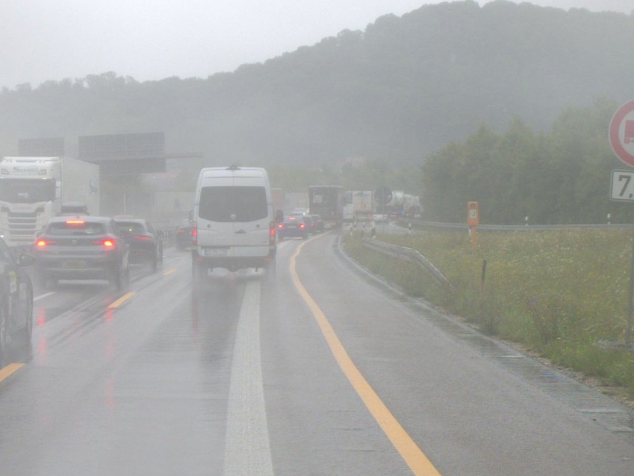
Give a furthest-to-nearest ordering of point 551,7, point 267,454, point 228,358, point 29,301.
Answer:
point 228,358, point 551,7, point 29,301, point 267,454

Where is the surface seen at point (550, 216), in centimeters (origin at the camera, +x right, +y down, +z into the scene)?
(247, -22, 2069)

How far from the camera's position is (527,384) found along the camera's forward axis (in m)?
20.7

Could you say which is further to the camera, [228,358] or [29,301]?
[228,358]

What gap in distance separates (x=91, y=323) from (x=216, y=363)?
18.8 ft

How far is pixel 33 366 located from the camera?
19.7 m

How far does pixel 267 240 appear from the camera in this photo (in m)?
44.1

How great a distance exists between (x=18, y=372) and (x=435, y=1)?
5.86 m

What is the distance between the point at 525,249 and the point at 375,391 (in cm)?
384

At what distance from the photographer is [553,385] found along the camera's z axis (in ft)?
67.9

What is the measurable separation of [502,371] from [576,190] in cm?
205

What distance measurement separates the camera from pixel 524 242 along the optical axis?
67.9ft

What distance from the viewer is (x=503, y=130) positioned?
20.8 m

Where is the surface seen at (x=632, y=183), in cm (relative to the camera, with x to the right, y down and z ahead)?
(329, -56, 2055)

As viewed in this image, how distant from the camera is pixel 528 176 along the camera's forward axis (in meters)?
20.7

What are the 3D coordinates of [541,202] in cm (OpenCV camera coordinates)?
(238, -38, 2075)

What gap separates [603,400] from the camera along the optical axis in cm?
2063

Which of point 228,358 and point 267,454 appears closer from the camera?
point 267,454

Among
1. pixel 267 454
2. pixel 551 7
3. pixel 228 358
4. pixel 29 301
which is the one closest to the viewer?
pixel 267 454

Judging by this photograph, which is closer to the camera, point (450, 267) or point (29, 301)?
point (29, 301)

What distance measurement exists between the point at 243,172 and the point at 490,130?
23.8 meters

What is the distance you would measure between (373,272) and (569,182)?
2.27 meters

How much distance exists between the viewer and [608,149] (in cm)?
2060
